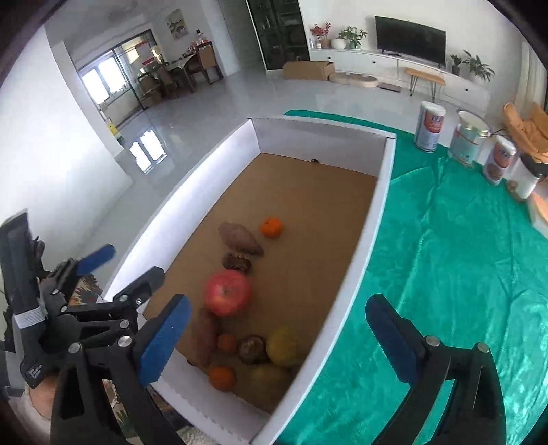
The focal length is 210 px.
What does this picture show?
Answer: A gripper with blue-padded fingers is over a white-sided box of fruit and vegetables beside a green-covered table in a bright room.
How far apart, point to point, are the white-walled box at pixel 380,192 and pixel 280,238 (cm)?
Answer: 17.2
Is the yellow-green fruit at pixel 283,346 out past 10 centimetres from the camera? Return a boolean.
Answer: true
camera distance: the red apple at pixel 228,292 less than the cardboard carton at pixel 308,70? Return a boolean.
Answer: true
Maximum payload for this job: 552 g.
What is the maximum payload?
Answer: The maximum payload is 552 g.
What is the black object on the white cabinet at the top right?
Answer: It is a flat-screen television.
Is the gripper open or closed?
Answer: The gripper is open.
